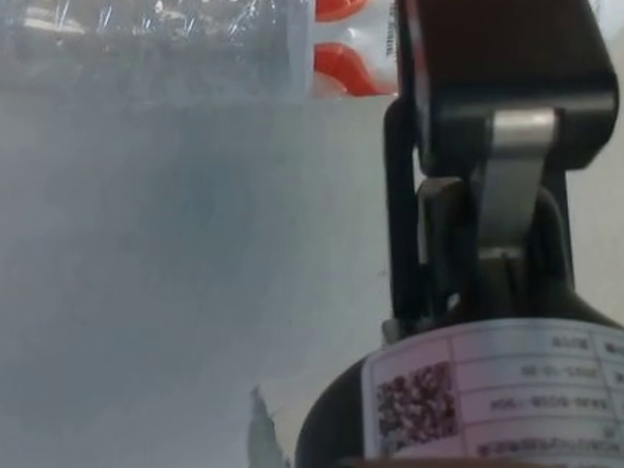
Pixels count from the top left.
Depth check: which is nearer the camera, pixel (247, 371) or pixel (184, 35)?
pixel (184, 35)

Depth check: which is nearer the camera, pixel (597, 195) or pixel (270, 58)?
pixel (270, 58)

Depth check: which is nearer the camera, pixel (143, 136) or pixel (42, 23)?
pixel (42, 23)

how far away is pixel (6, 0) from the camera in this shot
approximately 273 mm

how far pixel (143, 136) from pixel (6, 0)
approximately 109 mm

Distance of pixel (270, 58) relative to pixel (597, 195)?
approximately 203 mm

